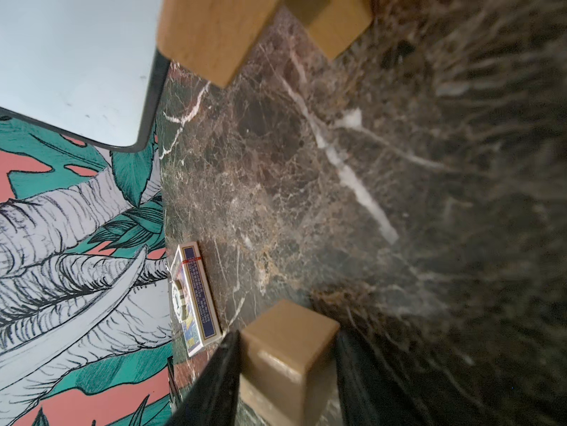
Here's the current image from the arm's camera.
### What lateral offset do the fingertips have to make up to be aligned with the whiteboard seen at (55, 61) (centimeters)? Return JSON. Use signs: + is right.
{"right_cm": -8.7}

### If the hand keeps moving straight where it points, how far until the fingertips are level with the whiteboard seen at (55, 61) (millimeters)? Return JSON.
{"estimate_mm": 42}

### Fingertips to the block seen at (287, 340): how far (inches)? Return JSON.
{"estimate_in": 0.4}

